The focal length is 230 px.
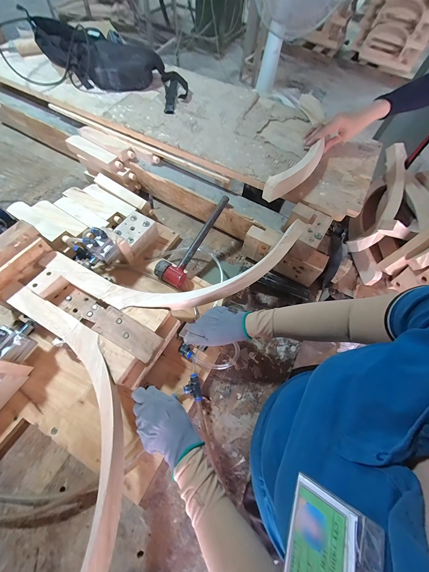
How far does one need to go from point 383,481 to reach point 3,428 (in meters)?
0.624

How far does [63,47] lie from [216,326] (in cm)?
111.9

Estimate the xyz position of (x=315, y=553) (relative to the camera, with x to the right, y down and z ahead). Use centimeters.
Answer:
(8.1, 21.4, 18.0)

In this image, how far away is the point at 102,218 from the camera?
0.657 meters

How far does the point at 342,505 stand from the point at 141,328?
39.7 cm

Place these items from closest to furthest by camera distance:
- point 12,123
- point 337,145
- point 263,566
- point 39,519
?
point 263,566
point 39,519
point 337,145
point 12,123

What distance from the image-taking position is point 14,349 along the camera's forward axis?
444 mm

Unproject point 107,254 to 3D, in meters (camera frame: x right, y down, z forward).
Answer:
(-0.258, -0.076, 0.544)

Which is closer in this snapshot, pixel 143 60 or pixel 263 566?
pixel 263 566

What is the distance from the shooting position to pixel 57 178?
2.657 ft

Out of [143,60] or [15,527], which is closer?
[15,527]

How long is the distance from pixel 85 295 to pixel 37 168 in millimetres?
671

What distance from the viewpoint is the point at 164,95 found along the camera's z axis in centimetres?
76.4

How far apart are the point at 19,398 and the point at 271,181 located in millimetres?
734

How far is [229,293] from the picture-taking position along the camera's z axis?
1.685 feet

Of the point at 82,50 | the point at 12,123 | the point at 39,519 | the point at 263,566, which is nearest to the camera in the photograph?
the point at 263,566

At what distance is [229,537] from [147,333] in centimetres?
32.6

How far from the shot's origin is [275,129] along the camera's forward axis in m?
0.720

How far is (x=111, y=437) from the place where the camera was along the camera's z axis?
1.212 ft

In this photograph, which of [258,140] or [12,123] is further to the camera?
[12,123]

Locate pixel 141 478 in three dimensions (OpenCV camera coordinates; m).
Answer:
(-0.138, 0.365, 0.427)

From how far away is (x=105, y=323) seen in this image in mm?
468

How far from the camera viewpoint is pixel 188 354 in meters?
0.515
